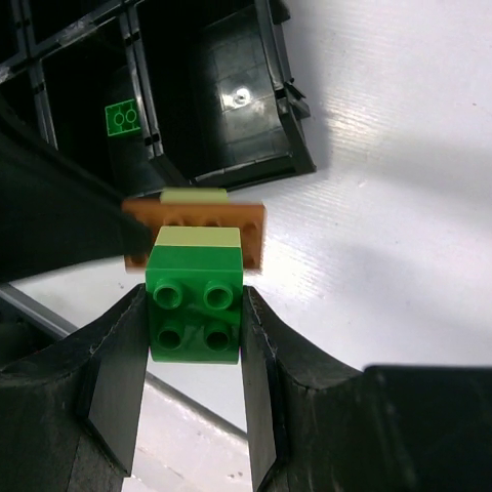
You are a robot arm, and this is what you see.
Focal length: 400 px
(1) Across, is the green lego at (194, 272) bigger than 2cm? Reply YES or NO.
Solution: YES
(2) Estimate the distance that separates the green lego at (194, 272) and the stray orange brick at (155, 214). [cm] A rough figure will do. Answer in a sentence.
Solution: A straight line from the green lego at (194, 272) to the stray orange brick at (155, 214) would be 5cm long.
(3) How long is the green lego at (194, 272), measured along its longest visible side, in cm? A rough figure will do. Tell me briefly.
Solution: At its longest, the green lego at (194, 272) measures roughly 5cm.
